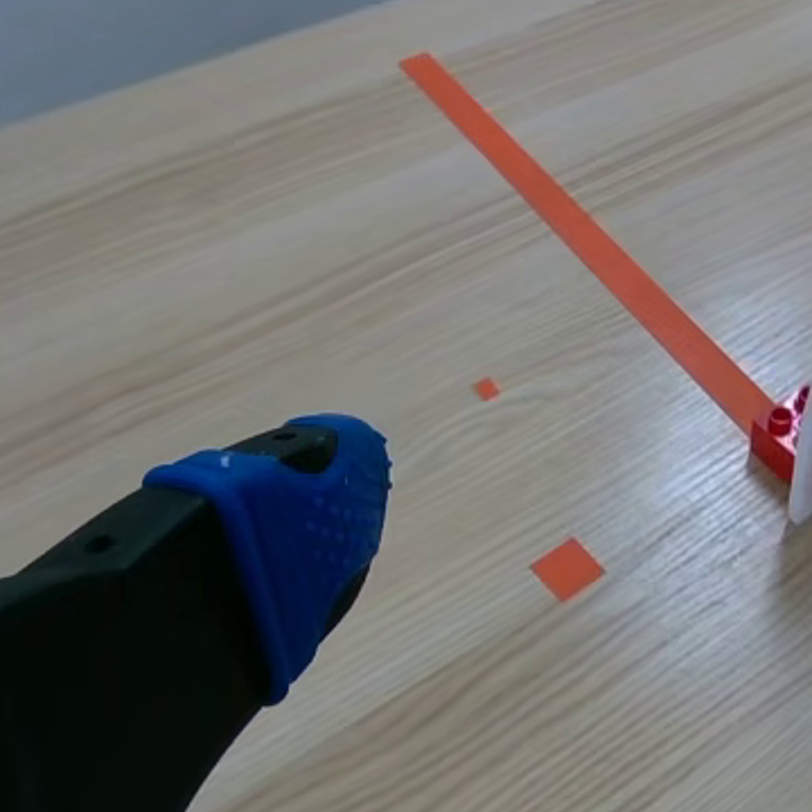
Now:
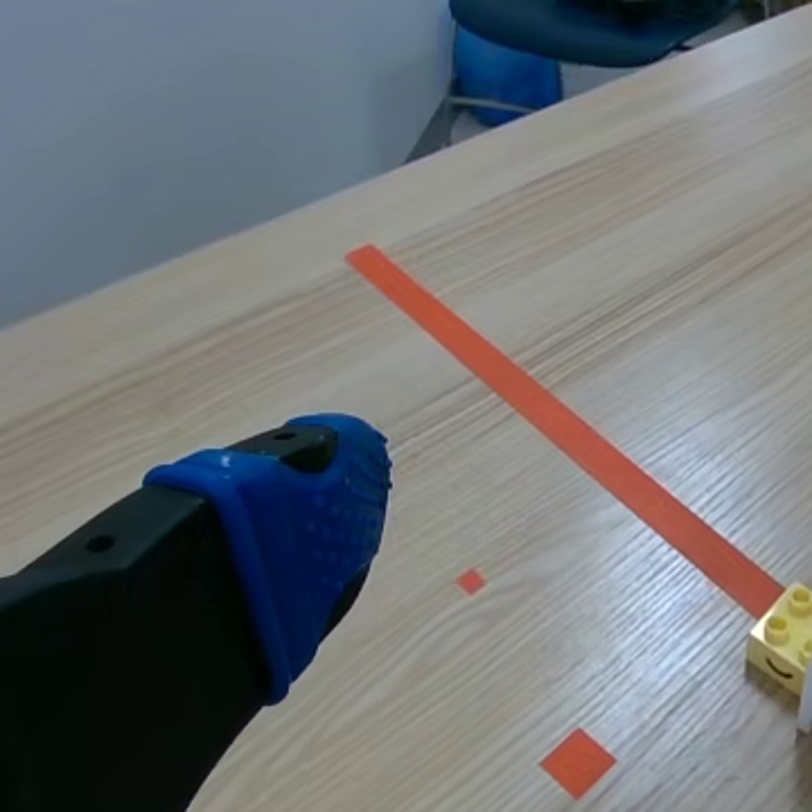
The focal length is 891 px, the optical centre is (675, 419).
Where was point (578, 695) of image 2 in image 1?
[576, 508]
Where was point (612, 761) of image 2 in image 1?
[601, 572]
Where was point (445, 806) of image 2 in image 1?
[435, 593]
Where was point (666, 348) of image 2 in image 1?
[715, 182]
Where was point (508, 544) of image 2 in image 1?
[527, 358]
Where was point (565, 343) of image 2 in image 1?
[611, 168]
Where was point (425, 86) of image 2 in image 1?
out of view
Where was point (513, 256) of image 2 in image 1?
[570, 75]
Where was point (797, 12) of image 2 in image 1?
out of view
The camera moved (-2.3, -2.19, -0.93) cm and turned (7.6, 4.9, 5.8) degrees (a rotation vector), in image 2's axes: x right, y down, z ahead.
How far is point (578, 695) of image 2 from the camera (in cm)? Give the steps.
In image 1: (576, 508)
Lens distortion: small
Corrected for the turn = (576, 508) rotated by (-7.6, -4.9, -5.8) degrees = (511, 646)
Disparity in x = 511 - 578 = -67 px
Pixels from centre = 511 - 675 = -164 px
Depth = (focal length * move right - pixels from centre * move ahead) / disparity = (891 * (-2.3) - (-164) * (-0.93)) / (-67) = (-2049.3 - 152.52) / (-67) = -2201.82 / (-67) = 32.9 cm
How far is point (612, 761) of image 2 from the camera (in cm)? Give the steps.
In image 1: (601, 572)
Lens distortion: small
Corrected for the turn = (601, 572) rotated by (-7.6, -4.9, -5.8) degrees = (543, 710)
Disparity in x = 543 - 612 = -69 px
Pixels from centre = 543 - 675 = -132 px
Depth = (focal length * move right - pixels from centre * move ahead) / disparity = (891 * (-2.3) - (-132) * (-0.93)) / (-69) = (-2049.3 - 122.76) / (-69) = -2172.06 / (-69) = 31.5 cm
